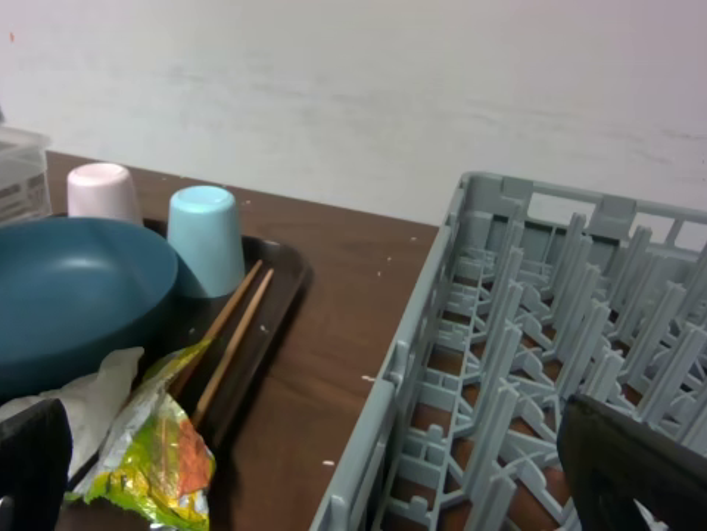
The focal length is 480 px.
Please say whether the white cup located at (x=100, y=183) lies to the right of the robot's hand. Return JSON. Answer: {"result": false}
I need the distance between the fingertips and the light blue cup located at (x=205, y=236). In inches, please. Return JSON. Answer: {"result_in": 13.0}
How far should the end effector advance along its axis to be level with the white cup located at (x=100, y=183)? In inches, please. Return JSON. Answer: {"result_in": 14.1}
